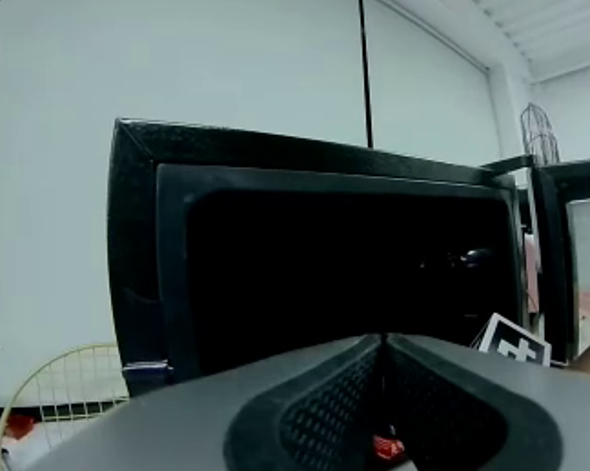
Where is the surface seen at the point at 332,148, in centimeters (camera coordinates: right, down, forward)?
(2.0, -5.2, 15.8)

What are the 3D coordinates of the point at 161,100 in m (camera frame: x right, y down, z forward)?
(-0.500, -0.458, 0.932)

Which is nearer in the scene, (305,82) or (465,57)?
(305,82)

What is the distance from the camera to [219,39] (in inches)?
39.25

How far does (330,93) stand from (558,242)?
1244 millimetres

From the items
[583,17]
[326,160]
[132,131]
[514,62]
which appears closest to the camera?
[132,131]

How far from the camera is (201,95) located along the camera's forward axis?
991mm

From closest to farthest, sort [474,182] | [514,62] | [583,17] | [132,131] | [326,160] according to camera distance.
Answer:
[132,131], [326,160], [474,182], [583,17], [514,62]

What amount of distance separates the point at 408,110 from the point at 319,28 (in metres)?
0.703

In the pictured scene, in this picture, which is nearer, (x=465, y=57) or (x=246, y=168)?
(x=246, y=168)

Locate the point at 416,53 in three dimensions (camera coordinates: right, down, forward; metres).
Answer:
(0.750, -1.247, 1.496)

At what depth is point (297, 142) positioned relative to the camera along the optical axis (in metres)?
0.149

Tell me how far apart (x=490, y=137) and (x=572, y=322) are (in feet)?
7.967

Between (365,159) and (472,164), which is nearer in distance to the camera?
(365,159)

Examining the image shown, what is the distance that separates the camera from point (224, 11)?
0.994 meters

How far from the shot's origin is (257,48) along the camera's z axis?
1064 millimetres

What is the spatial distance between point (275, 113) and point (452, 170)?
104.2 cm

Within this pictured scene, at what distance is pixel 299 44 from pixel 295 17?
0.520ft

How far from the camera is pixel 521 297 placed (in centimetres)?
25.1

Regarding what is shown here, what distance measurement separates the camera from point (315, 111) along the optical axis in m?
1.192

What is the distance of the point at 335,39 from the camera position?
1.223m

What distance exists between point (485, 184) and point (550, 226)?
87mm

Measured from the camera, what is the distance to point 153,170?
12.2 centimetres
